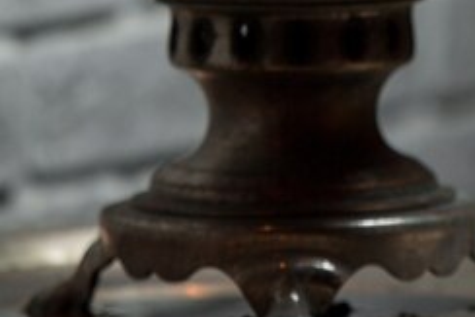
Camera-to-decorative foot seen at <292, 294> range?
Answer: About 6.4 ft
Quick one: depth of the samovar base seen at <291, 174>?
Answer: About 6.6 ft
the spot at <339, 98> further than 10 ft from cam
(Y/N)
Answer: N
Estimate the real-world distance between the samovar base seen at <291, 174> and the decorative foot seen at <292, 294>.
Answer: About 0.2 ft
What's the depth to the spot at <400, 185>?
Answer: About 6.6 ft
Depth reading at the spot at <326, 57>?
Answer: About 6.6 ft
